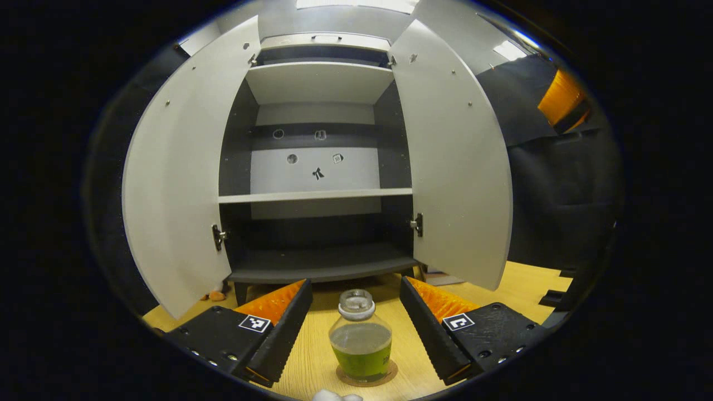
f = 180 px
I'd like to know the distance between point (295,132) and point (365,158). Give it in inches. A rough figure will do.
11 in
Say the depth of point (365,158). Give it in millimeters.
660 mm
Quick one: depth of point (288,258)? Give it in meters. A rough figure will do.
0.46 m
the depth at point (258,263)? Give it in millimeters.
395 mm
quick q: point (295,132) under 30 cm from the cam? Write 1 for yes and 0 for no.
0
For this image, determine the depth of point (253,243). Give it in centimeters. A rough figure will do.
54 cm
